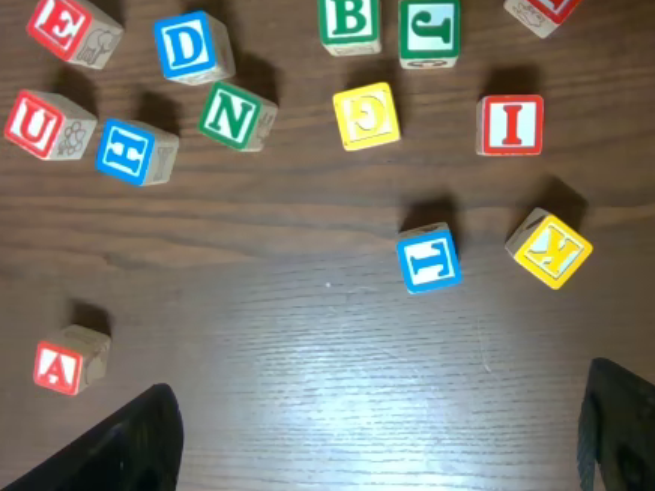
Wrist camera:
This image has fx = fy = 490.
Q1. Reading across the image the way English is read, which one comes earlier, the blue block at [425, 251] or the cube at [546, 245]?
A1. The blue block.

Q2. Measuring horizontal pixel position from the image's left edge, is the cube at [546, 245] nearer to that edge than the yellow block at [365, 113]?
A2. No.

